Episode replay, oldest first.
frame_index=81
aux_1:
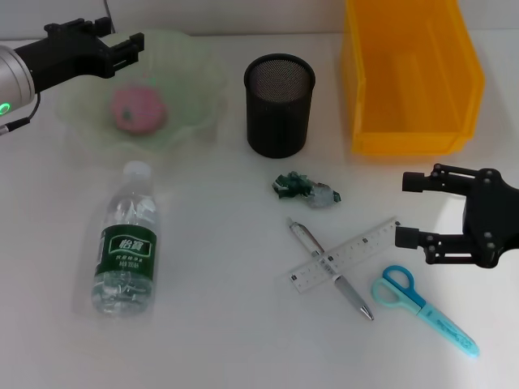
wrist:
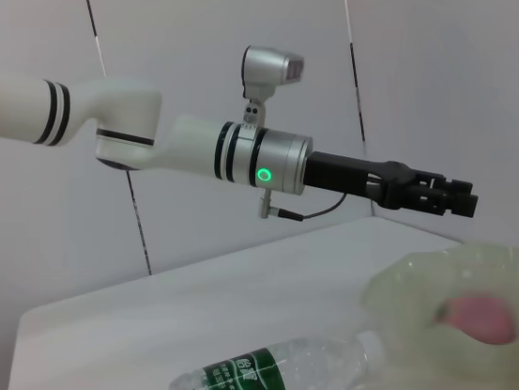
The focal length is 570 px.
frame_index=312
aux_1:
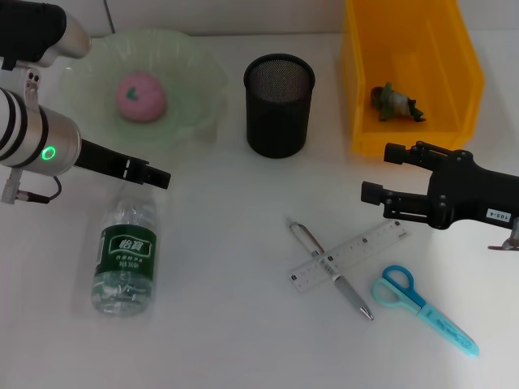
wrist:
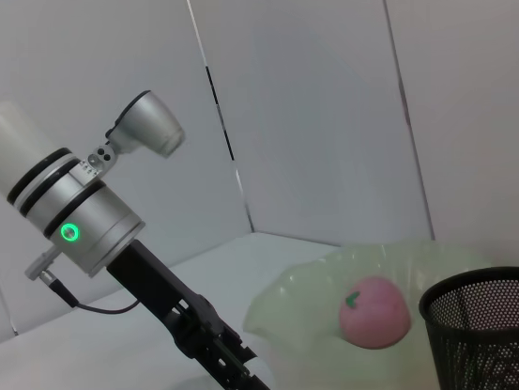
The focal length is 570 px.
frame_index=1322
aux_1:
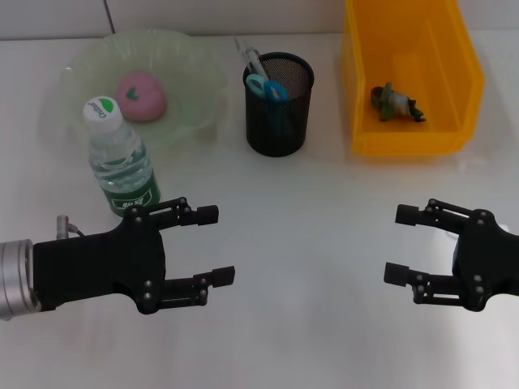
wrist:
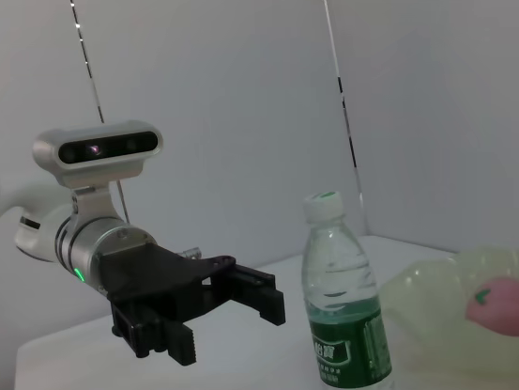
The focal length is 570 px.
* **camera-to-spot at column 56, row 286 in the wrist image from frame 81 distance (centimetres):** 85.4
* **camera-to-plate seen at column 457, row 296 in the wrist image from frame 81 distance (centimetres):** 57.2
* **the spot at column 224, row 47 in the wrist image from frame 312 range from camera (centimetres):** 84.0
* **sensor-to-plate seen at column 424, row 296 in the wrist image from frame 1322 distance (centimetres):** 57.7
